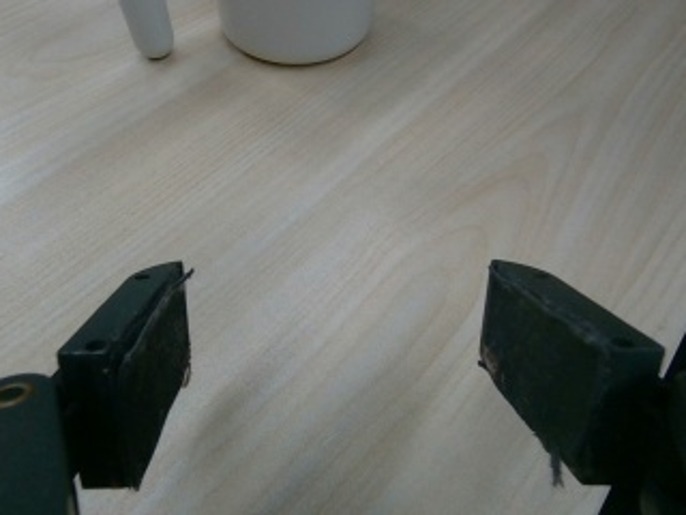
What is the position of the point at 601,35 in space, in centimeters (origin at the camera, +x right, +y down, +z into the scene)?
(12.5, -10.8, 23.7)

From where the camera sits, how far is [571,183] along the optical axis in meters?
0.175

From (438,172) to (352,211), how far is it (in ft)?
0.122

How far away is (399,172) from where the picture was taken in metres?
0.170

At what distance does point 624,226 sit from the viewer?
165 mm

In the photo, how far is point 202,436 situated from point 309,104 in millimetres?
133

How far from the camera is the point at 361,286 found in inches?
5.60

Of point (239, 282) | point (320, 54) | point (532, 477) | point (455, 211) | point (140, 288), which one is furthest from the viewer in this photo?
point (320, 54)

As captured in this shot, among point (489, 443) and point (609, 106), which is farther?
point (609, 106)

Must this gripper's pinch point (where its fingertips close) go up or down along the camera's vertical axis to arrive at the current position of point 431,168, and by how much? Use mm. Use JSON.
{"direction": "up", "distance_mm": 39}

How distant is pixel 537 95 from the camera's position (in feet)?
0.667

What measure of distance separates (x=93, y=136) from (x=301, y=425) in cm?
13.4

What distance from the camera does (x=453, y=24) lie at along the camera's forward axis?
0.763ft

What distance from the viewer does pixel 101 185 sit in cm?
15.6

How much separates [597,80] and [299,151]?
139mm

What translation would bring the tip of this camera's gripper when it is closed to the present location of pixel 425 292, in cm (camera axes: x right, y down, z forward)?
(2.5, 0.4, 3.0)

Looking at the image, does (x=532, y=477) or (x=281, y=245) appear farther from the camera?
(x=281, y=245)

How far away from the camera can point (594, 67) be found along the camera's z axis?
219 mm

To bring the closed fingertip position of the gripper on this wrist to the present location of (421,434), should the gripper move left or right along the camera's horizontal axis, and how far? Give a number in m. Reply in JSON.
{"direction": "right", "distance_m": 0.020}

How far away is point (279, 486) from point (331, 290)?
2.19 inches

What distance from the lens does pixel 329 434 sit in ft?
0.383

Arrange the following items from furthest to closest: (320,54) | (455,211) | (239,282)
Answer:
(320,54) > (455,211) > (239,282)

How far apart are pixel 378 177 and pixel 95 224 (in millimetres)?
99

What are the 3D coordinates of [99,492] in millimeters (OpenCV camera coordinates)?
(-49, 47, 88)

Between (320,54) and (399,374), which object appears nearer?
(399,374)

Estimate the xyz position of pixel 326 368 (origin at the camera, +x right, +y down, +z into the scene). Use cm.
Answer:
(-0.5, 3.0, 12.7)

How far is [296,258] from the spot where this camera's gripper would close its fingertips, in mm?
37
